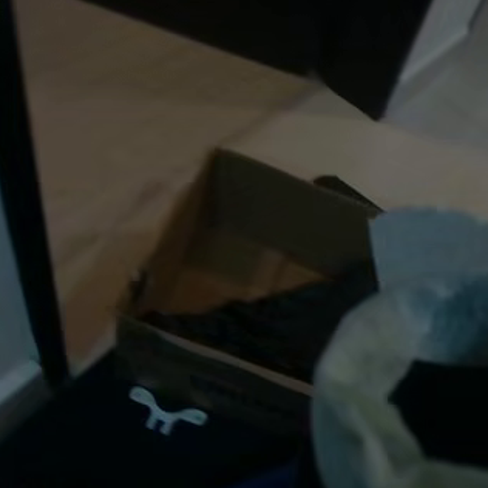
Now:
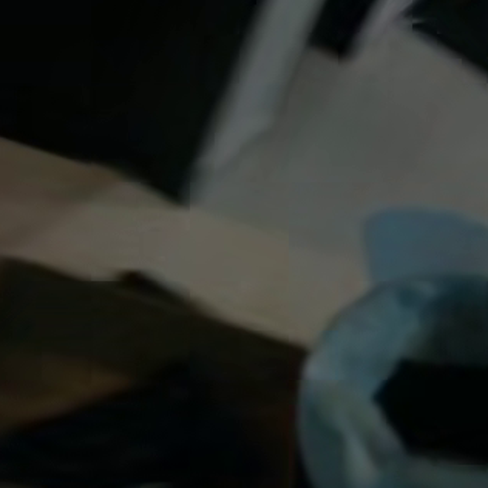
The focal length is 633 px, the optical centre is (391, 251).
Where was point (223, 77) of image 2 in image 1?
out of view
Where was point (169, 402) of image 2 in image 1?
[352, 297]
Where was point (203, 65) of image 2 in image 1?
out of view
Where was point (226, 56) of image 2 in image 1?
out of view
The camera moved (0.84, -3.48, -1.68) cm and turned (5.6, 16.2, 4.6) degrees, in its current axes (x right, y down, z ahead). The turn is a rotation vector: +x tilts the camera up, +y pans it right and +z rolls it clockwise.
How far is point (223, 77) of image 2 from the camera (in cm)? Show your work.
Same point in image 1: out of view, so can't triangulate
Depth ~ 98.7 cm
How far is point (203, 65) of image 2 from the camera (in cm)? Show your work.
Same point in image 1: out of view, so can't triangulate
Depth ~ 98.0 cm
